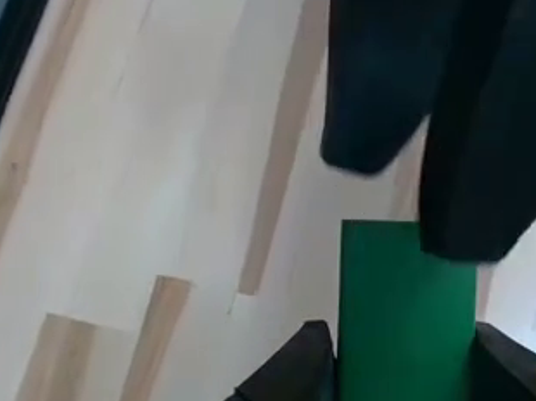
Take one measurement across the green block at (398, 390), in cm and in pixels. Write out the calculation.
Physical size ~ 2.2 cm
Edge pixels: (338, 388), (465, 393)
Size in pixels = sqrt((465 - 338)**2 + (393 - 388)**2) = 127 px
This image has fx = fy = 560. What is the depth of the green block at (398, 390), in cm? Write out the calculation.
Depth = focal length * physical size / size in pixels = 560 * 2.2 / 127 = 9.7 cm
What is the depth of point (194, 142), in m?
0.247
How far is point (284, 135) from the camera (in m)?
0.244
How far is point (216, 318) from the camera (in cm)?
22.7
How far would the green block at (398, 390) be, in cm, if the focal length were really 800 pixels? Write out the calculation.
Depth = focal length * physical size / size in pixels = 800 * 2.2 / 127 = 13.9 cm
